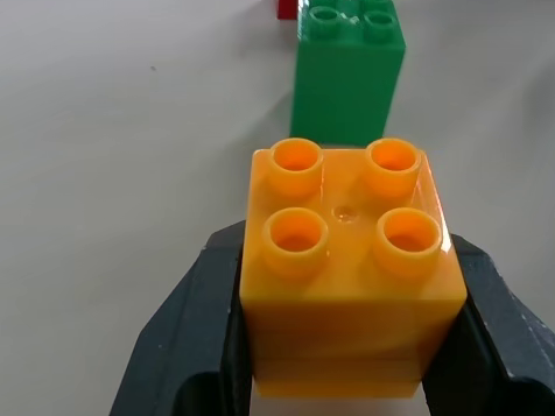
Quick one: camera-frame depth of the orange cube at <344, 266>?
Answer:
about 0.068 m
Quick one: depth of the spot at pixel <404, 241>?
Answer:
about 0.072 m
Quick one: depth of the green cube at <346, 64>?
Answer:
about 0.135 m
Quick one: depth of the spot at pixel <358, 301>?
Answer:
about 0.065 m
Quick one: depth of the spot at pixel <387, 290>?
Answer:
about 0.065 m
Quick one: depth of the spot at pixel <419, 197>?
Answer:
about 0.079 m
